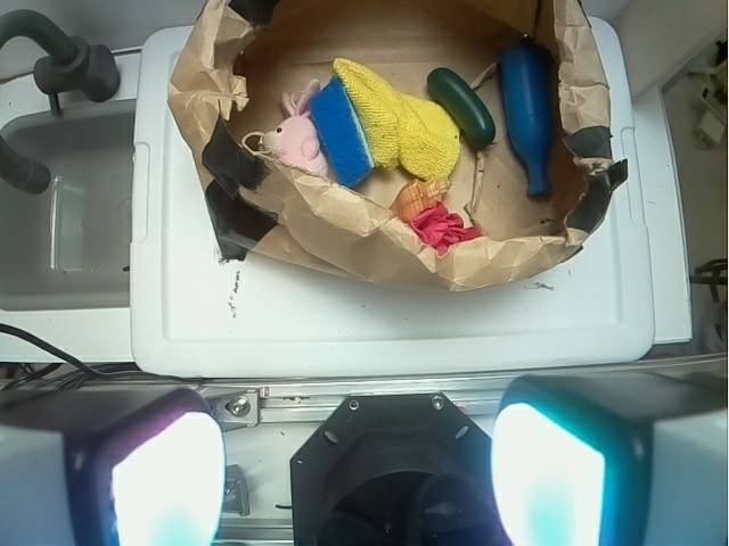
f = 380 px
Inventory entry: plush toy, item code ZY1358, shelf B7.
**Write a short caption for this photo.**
Assorted items in a paper bag

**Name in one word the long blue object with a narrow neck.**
Bottle

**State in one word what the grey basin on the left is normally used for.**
Washing

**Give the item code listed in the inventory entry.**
The item code is ZY1358.

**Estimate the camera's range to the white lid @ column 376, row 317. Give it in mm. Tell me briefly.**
Approximately 291 mm.

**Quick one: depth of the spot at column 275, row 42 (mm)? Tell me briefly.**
295 mm, roughly.

